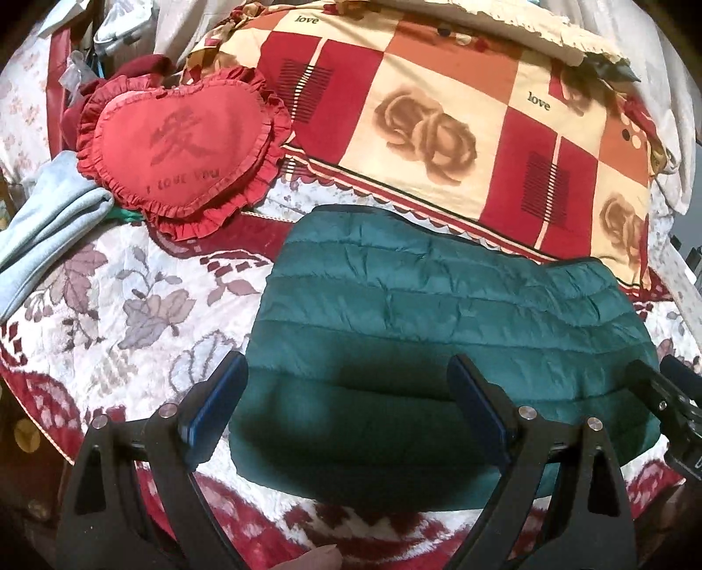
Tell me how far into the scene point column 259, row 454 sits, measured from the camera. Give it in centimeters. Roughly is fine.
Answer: 14 centimeters
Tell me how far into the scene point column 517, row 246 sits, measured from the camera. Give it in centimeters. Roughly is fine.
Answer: 44 centimeters
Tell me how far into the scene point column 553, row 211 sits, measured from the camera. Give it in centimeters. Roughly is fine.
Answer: 41 centimeters
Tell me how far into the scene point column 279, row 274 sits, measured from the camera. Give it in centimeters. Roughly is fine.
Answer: 22 centimeters
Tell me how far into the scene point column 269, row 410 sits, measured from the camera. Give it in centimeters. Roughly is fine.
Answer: 14 centimeters
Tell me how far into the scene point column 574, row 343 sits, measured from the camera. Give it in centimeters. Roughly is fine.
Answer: 17 centimeters
